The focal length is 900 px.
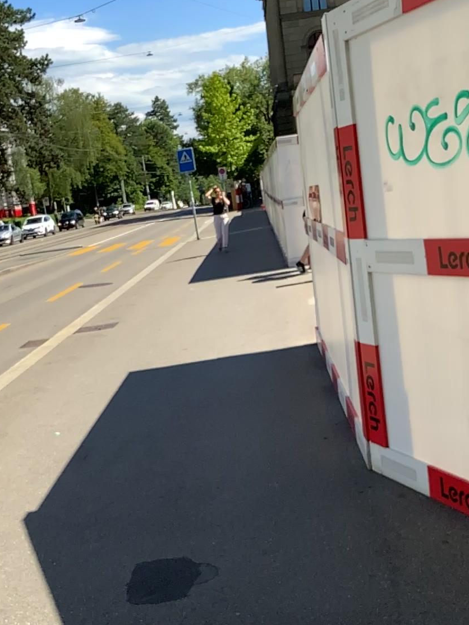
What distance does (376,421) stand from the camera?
174 inches

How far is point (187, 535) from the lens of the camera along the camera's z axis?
12.7 ft

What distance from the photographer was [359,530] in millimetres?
3686

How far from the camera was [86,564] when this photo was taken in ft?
12.1

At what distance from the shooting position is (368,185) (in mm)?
4082

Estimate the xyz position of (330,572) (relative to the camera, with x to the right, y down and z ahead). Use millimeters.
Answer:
(358, 967, 3316)

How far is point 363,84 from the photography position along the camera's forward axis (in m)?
3.95

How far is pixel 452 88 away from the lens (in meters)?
3.36

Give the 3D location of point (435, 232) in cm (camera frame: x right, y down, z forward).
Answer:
(78, -31, 357)

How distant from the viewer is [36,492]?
4.89 m

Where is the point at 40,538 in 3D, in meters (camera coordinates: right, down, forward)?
(-0.89, 1.03, 4.04)

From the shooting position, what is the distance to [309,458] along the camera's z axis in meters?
4.74
